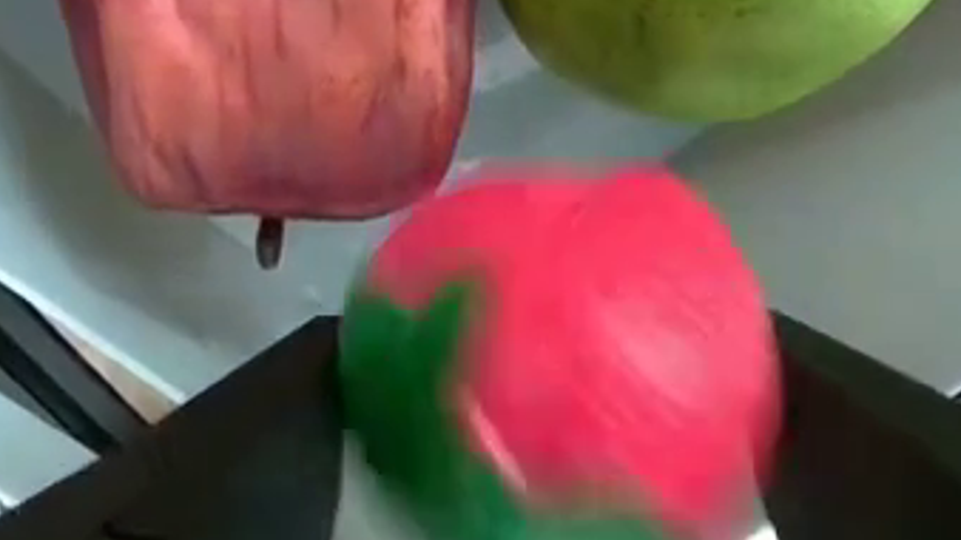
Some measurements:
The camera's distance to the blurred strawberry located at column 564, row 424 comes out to 8.2cm.
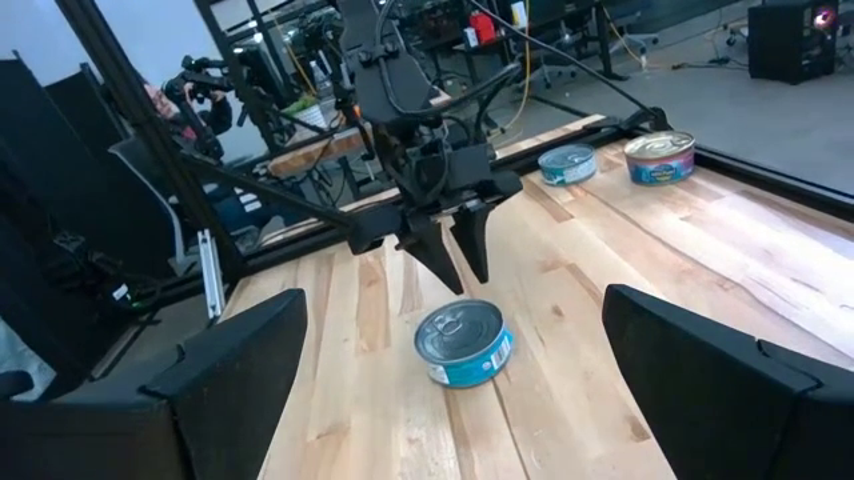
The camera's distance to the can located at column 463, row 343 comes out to 38.6cm.
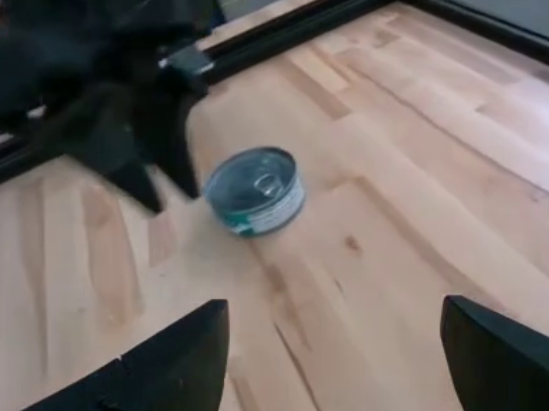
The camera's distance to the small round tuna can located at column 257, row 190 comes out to 38.7cm.
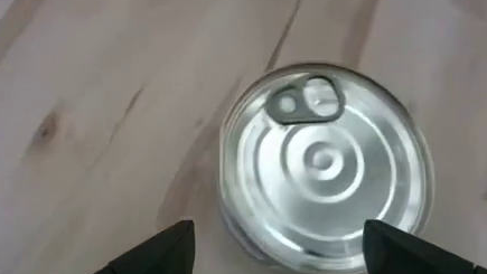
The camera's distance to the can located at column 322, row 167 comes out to 13.8cm.
